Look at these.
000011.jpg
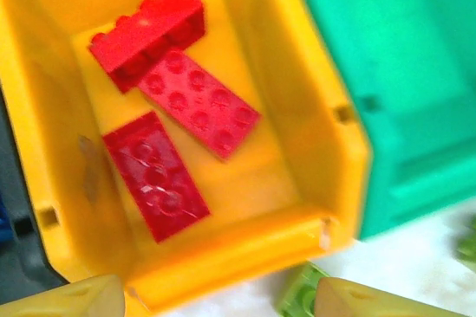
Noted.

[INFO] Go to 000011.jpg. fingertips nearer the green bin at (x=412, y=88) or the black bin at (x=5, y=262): The black bin
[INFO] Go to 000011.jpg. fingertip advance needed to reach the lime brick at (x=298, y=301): 59 mm
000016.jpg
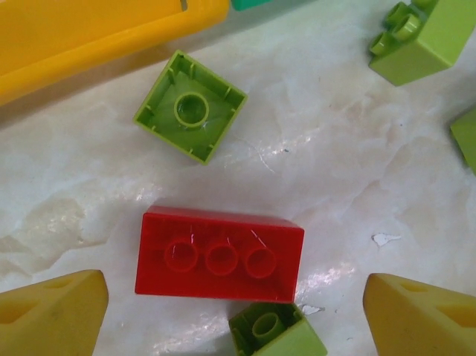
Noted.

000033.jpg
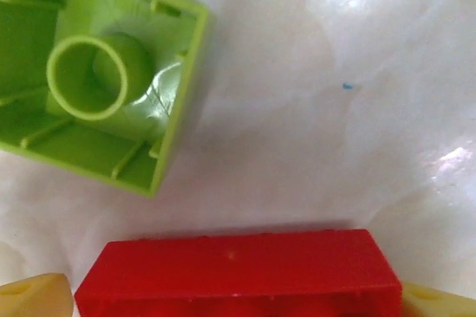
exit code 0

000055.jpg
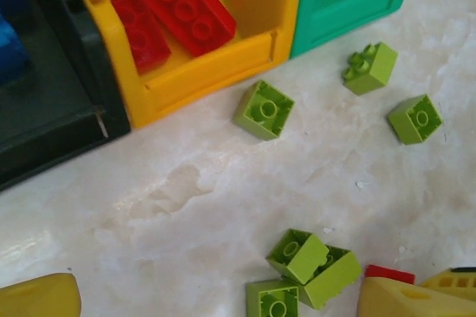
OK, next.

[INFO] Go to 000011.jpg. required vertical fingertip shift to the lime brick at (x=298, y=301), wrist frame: Down by 66 mm
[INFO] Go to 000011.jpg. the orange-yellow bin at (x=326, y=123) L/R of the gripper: Right
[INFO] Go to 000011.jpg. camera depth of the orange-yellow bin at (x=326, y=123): 133 mm
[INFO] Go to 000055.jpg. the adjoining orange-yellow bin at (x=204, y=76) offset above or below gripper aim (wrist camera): Up by 31 mm
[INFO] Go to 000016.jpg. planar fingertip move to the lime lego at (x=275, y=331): Right by 16 mm, down by 34 mm
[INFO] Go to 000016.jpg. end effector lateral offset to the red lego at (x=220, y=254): Left by 6 mm
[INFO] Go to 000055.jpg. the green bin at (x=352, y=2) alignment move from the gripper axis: Right by 97 mm, up by 73 mm
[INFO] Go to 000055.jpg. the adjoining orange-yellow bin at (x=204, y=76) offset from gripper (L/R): Left by 9 mm
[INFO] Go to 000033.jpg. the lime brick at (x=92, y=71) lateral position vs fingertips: Left by 25 mm
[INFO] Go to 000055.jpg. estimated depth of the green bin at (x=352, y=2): 246 mm
